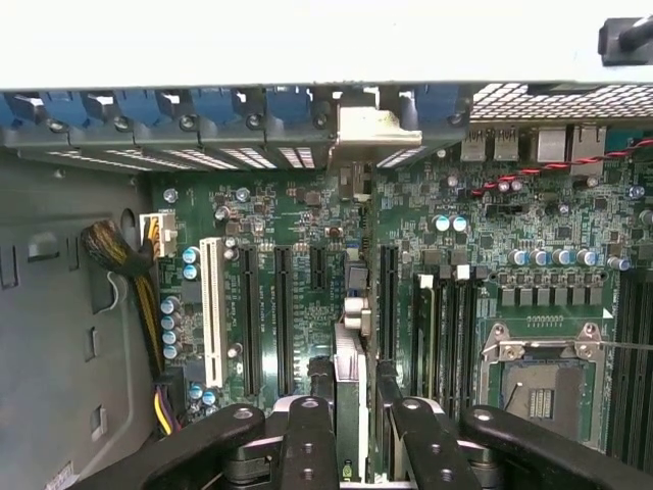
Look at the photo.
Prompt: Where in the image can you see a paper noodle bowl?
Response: can't see any paper noodle bowl

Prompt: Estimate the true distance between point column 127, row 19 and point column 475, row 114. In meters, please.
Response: 0.149 m

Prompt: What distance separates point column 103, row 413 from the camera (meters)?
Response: 0.188 m

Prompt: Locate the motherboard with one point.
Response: column 295, row 219

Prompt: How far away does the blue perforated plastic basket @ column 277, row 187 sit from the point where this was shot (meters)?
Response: not in frame

